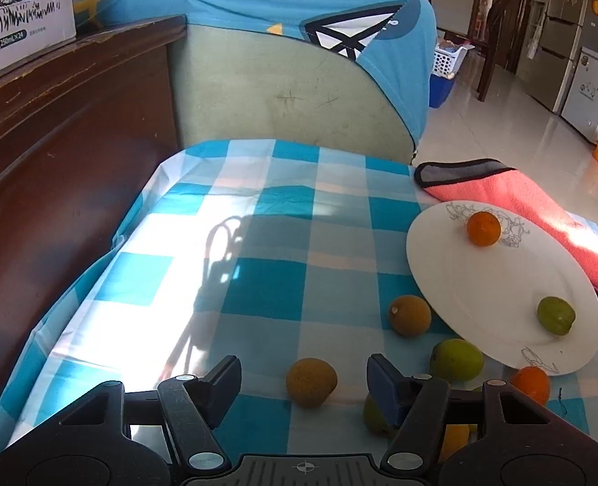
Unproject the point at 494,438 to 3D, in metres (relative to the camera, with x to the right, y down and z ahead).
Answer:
(0.043, 0.042, 0.057)

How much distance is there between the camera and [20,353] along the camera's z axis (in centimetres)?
16.7

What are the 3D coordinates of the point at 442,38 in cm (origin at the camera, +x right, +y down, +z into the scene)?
(72.4, -108.4, 142.2)

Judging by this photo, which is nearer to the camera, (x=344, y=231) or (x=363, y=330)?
(x=363, y=330)

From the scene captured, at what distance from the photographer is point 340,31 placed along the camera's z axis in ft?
1.047

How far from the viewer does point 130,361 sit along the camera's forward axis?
195 millimetres

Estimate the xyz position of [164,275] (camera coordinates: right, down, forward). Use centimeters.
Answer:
(-10.7, 2.4, 25.5)

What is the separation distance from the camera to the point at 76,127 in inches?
8.31

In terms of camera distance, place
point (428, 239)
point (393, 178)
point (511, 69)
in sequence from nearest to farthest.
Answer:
point (428, 239)
point (393, 178)
point (511, 69)

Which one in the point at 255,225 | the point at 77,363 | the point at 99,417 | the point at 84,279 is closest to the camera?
the point at 99,417

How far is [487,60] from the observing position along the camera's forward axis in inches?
69.94

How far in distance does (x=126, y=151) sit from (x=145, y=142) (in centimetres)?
3.8

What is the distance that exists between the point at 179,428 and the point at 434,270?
229 mm

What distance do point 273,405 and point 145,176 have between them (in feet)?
0.924

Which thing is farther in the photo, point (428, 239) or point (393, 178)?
point (393, 178)

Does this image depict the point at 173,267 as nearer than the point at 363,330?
No

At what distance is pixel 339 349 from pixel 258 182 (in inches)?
8.37

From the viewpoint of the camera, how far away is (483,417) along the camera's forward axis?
69 millimetres

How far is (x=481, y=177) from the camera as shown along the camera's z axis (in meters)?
0.356

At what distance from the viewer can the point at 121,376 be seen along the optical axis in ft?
0.609

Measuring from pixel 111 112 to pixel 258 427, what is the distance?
0.278 metres

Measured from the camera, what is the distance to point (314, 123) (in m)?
0.401

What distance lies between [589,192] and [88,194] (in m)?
1.861
